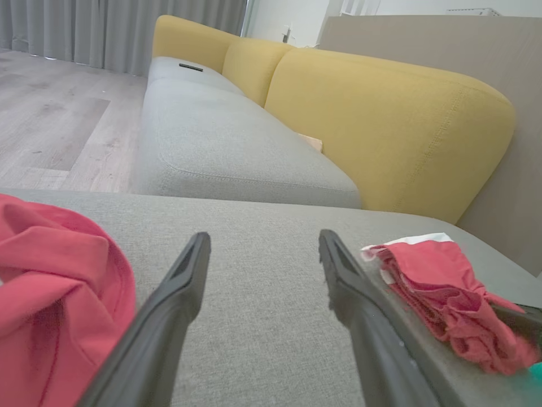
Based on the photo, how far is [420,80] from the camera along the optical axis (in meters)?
0.736

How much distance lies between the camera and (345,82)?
976 millimetres

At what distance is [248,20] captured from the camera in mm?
3081

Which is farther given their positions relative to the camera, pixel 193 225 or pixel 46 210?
pixel 193 225

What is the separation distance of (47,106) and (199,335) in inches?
76.43

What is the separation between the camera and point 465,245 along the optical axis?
0.532 m

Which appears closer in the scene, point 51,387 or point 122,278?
point 51,387

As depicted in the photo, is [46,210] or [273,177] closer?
[46,210]

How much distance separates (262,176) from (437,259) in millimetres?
408

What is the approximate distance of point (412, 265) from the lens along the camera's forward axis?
28.5 cm

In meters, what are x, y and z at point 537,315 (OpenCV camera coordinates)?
(0.253, 0.106, 0.252)

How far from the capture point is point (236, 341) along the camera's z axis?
0.651 feet

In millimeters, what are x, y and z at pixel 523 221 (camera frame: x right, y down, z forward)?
(671, 49, 728)

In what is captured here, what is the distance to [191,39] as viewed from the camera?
7.951 ft

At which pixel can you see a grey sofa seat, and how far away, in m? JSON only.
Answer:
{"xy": [217, 142], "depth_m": 0.666}

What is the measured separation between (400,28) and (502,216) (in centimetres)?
87.6

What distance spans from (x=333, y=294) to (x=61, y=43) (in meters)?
3.809

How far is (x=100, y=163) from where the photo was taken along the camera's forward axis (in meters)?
1.145

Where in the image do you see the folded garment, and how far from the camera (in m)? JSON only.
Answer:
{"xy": [443, 282], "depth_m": 0.266}
